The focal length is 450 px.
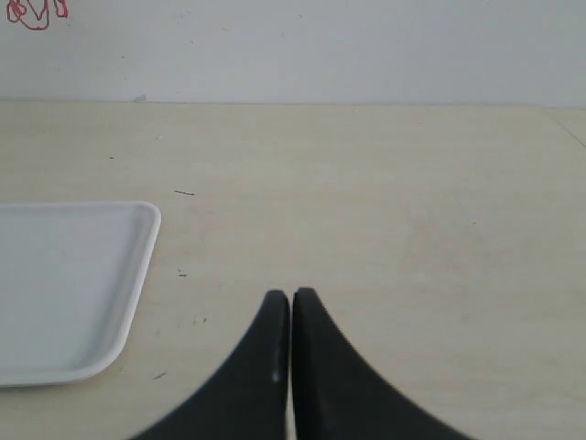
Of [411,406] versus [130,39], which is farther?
[130,39]

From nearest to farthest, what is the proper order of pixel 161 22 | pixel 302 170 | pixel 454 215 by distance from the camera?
pixel 454 215 → pixel 302 170 → pixel 161 22

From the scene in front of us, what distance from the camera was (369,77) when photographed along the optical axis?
0.636 meters

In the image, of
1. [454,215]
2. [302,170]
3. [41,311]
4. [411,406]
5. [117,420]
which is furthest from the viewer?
[302,170]

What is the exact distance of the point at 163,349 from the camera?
0.316 meters

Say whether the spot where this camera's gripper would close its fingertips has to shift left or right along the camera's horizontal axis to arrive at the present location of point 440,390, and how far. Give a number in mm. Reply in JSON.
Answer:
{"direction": "right", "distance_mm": 97}

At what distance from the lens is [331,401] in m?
0.069

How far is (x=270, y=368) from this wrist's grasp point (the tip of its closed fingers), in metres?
0.041

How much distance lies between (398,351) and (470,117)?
0.422 m

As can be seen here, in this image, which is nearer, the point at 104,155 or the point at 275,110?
the point at 104,155

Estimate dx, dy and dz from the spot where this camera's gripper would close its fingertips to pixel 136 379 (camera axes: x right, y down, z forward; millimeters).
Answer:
(-101, 85, 178)

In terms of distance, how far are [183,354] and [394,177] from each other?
0.298 meters

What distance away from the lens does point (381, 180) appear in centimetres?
49.8

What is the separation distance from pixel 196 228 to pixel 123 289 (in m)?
0.089

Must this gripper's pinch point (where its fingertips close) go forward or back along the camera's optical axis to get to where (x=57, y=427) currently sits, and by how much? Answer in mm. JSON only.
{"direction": "forward", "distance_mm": 152}

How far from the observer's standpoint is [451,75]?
2.081 feet

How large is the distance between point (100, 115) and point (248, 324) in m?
0.423

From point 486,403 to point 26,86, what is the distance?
0.690 m

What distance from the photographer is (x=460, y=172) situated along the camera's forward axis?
1.684 ft

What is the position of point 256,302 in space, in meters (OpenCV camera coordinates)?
(-0.027, 0.079, 0.352)

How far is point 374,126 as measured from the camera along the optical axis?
60.9 centimetres

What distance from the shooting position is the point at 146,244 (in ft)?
1.326

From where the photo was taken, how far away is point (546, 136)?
0.590m

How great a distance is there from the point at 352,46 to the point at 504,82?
222 mm

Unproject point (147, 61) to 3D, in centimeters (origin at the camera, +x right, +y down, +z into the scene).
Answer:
(-20.0, -19.3, 63.1)

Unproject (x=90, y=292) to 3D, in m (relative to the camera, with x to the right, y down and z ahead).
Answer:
(-0.159, 0.072, 0.358)
